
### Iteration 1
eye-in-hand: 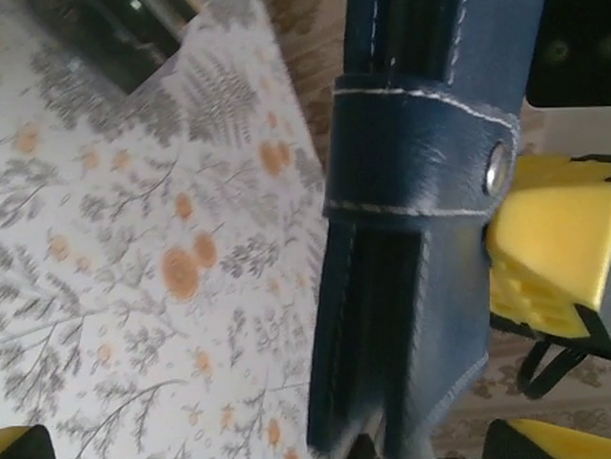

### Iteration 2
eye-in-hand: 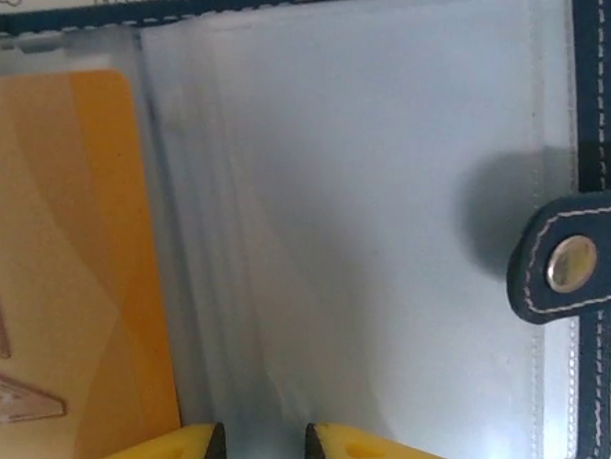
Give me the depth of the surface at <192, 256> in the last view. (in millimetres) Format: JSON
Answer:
{"estimate_mm": 87}

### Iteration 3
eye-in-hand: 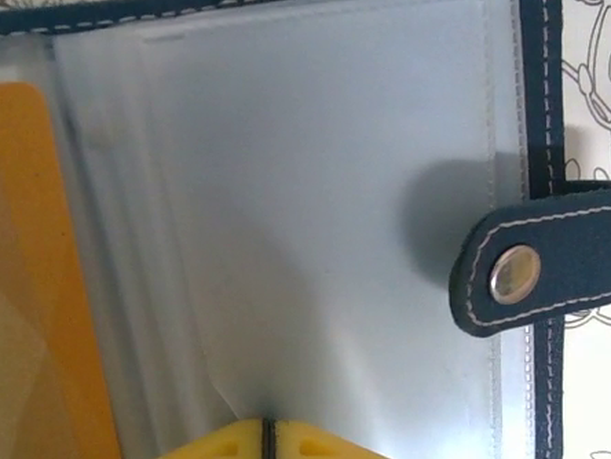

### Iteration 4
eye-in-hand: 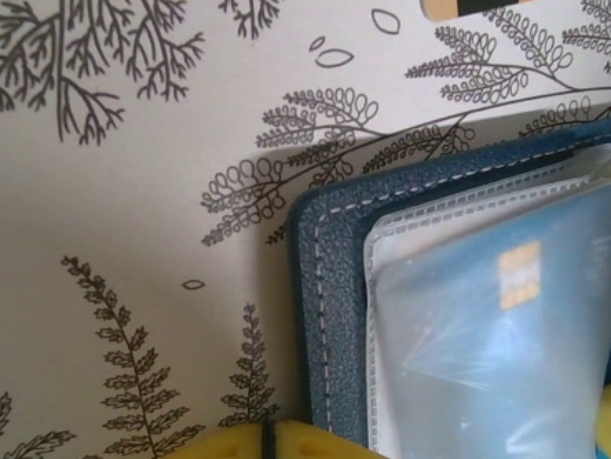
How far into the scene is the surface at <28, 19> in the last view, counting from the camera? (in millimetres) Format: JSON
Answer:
{"estimate_mm": 61}
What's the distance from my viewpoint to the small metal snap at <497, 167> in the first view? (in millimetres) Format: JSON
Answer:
{"estimate_mm": 120}
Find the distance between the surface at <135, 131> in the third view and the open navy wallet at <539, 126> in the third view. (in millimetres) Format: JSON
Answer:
{"estimate_mm": 71}
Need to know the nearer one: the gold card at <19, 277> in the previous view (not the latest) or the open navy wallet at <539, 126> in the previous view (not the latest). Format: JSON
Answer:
{"estimate": "gold card"}
